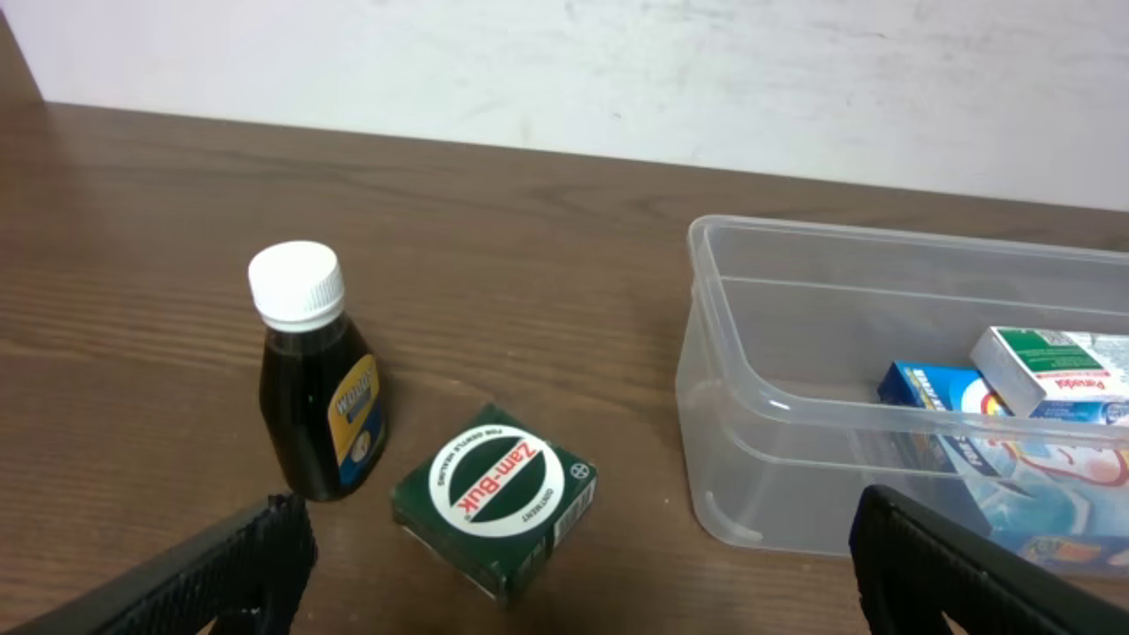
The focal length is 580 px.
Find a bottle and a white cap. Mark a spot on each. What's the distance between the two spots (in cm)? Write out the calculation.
Bottle: pixel (320, 380), depth ≈ 21.5 cm
White cap: pixel (291, 270), depth ≈ 20.1 cm
Offset across the image ≈ 4.0 cm
Depth offset = 21.5 − 20.1 = 1.4 cm
Distance = √(offset across the image² + depth offset²) = √(4.0² + 1.4²) = 4.2 cm
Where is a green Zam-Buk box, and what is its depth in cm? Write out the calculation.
Location: (491, 501)
Edges: (445, 557), (538, 438)
Size in pixels = √((538 − 445)² + (557 − 438)²) = 151 px
Physical size ≈ 6.2 cm
Distance from the camera = focal length × physical size ÷ size in pixels = 580 × 6.2 ÷ 151 = 23.8 cm
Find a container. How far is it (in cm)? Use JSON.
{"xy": [829, 300], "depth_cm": 31.0}
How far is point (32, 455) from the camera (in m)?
0.257
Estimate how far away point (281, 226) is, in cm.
43.1
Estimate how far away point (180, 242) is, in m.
0.402
